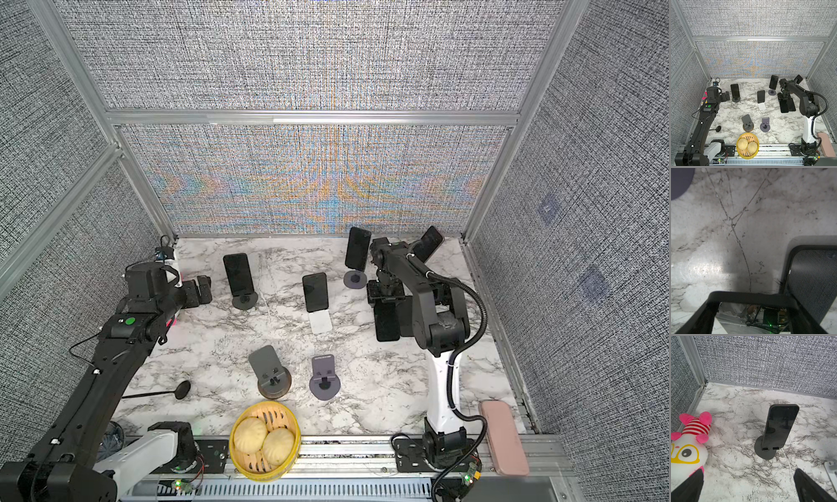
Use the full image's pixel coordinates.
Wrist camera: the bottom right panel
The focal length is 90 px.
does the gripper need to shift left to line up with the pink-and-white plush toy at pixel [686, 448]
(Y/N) Y
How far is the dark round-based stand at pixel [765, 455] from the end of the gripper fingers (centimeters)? ~25.9 centimeters
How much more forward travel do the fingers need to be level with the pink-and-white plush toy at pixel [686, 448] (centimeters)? ~13.5 centimeters
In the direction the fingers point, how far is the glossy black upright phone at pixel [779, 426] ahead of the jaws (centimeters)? ~14.8 centimeters
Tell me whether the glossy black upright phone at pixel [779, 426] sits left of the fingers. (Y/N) N
